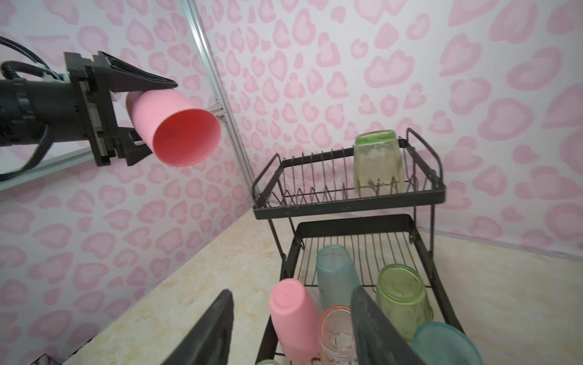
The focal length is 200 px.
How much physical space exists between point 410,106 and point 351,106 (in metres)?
0.138

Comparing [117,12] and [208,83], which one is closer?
[117,12]

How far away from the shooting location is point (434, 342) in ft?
0.697

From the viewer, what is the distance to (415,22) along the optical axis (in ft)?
1.291

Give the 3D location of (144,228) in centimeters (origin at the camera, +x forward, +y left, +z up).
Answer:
(66.1, 47.2, -13.8)

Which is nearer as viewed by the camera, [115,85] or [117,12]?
[115,85]

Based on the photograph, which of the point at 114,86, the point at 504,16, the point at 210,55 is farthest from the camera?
the point at 210,55

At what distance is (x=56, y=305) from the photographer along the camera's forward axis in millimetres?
525

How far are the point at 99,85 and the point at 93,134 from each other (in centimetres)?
5.2

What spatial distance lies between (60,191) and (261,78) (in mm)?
617

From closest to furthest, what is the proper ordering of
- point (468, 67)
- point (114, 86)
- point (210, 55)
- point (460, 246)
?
point (114, 86)
point (468, 67)
point (460, 246)
point (210, 55)

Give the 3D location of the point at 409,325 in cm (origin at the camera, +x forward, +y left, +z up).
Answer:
(28.6, -16.9, -18.6)

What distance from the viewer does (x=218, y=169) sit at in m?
0.838

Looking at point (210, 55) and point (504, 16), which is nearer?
point (504, 16)

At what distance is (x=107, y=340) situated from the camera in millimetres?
497

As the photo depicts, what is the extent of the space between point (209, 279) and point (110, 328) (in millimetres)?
259

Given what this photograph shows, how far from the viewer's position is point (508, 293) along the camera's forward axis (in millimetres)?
355

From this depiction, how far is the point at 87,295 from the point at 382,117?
2.998 feet

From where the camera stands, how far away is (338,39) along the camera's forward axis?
1.600ft

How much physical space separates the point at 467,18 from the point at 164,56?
78.9cm

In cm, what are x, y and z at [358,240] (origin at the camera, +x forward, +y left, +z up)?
(54.2, -18.4, -14.0)

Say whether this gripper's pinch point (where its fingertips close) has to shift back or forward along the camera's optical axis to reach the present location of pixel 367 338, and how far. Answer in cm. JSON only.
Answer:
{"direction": "back", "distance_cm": 2.1}

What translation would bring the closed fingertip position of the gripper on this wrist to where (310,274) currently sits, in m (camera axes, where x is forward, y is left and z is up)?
(0.402, -0.050, -0.157)

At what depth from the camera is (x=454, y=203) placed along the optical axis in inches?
19.03

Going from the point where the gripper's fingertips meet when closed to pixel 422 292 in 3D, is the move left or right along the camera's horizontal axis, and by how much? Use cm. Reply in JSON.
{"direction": "right", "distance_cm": 18.4}

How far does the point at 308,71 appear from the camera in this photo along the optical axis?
56.6 centimetres

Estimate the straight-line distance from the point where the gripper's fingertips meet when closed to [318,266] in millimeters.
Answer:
264
